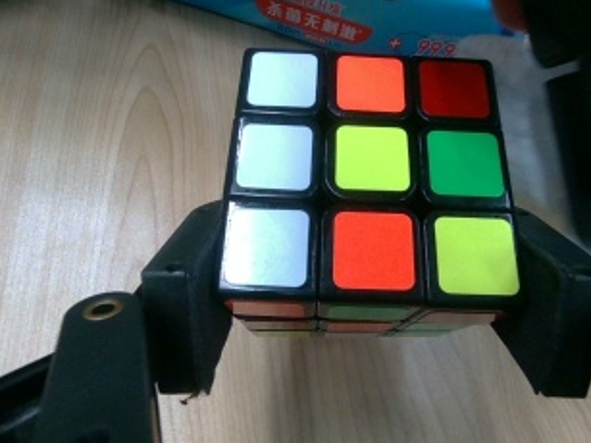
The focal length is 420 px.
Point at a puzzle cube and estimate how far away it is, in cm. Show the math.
Position in the image: (370, 180)
Edges: (224, 190), (511, 203)
Span in the image = sqrt((511 - 224)^2 + (203 - 190)^2) = 287 px
Real span: about 5.1 cm
Depth = focal length * real span / span in the image = 420 * 5.1 / 287 = 7.5 cm
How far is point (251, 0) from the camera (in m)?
0.22
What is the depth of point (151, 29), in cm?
22.1
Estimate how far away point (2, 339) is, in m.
0.15
